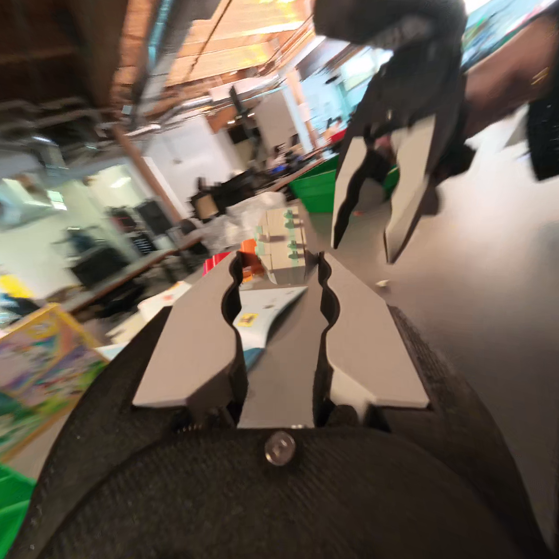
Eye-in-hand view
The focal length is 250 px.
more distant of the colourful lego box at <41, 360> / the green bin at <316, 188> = green bin
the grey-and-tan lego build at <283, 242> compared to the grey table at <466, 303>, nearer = grey-and-tan lego build
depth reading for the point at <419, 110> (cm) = 17.7
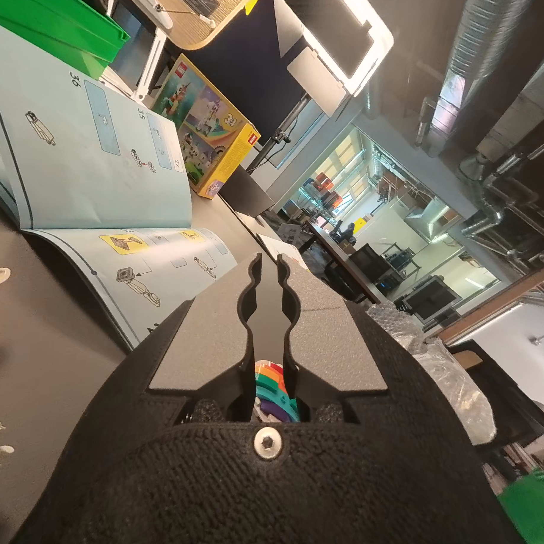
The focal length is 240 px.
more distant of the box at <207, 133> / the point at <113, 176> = box at <207, 133>
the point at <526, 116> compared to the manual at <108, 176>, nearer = manual at <108, 176>
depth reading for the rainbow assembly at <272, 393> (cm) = 18.7
